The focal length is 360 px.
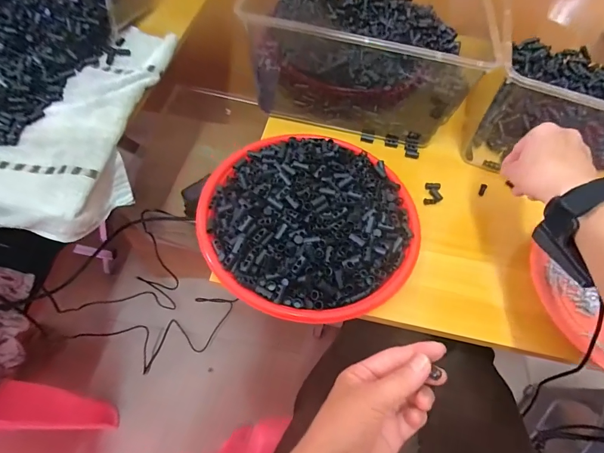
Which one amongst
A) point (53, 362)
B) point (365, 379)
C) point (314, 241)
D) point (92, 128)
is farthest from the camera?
point (53, 362)

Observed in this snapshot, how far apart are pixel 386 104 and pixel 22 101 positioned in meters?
0.46

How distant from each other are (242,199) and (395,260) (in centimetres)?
17.4

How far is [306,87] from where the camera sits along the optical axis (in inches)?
17.92

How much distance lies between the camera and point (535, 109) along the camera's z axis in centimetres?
52.0

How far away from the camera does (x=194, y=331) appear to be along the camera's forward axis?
2.711 feet

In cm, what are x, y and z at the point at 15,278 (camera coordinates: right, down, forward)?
(-39.7, 7.2, 49.6)

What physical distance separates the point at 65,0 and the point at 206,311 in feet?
2.05

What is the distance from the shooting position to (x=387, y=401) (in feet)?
0.86

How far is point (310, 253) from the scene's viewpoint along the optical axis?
0.36 meters

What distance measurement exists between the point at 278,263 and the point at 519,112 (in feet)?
1.42

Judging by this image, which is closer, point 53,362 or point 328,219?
point 328,219

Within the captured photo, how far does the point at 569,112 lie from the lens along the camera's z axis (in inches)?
20.78

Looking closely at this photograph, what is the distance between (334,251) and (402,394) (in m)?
0.14

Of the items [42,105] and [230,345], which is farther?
[230,345]

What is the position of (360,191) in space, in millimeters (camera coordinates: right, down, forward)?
(65, -39, 394)

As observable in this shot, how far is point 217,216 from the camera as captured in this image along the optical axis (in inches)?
15.16

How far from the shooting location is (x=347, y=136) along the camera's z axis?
1.645 ft

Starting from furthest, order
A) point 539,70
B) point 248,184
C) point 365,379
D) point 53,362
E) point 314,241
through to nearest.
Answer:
point 53,362
point 539,70
point 248,184
point 314,241
point 365,379

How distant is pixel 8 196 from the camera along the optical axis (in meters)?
0.40

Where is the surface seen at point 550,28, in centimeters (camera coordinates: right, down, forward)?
(54.2, -43.1, 76.9)

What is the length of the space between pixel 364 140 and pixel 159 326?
64.0cm
